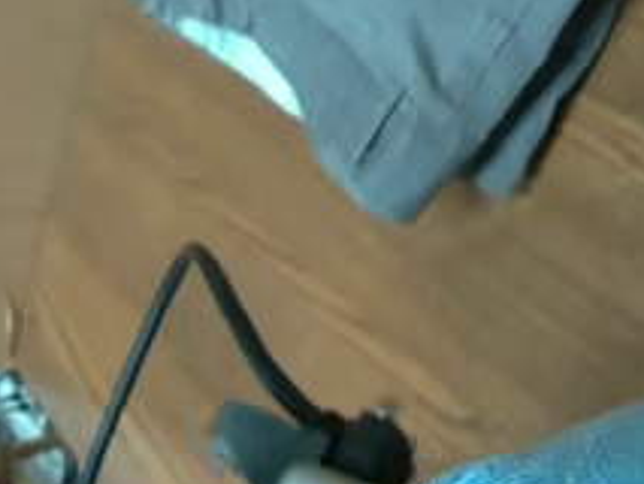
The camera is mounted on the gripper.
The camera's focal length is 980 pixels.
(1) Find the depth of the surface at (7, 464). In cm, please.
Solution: 246.1 centimeters
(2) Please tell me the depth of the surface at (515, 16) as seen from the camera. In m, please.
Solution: 0.387 meters
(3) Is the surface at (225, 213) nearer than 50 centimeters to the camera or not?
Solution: no
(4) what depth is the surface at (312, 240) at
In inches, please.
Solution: 22.6 inches
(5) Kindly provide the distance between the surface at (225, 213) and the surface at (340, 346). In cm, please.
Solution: 13.7 centimeters
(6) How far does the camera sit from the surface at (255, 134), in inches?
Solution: 24.3 inches
